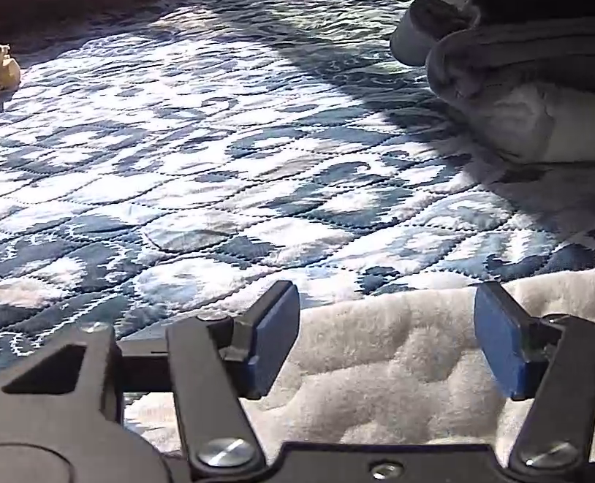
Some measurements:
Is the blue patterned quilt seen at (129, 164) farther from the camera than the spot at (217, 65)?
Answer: No.
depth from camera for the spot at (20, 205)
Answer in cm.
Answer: 37.8 cm.
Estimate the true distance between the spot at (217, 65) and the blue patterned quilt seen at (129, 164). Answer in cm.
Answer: 25.3 cm.
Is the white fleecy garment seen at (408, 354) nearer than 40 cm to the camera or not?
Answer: Yes.
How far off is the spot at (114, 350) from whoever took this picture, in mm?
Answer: 95 mm.
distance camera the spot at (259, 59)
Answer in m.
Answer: 0.626 m.
